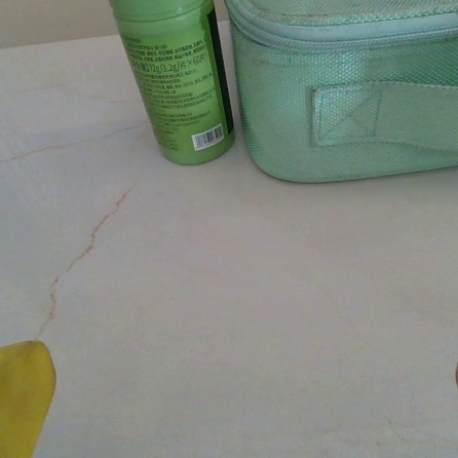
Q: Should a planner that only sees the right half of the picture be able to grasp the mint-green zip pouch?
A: Yes.
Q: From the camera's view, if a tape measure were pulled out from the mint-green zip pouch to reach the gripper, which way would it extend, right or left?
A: Left.
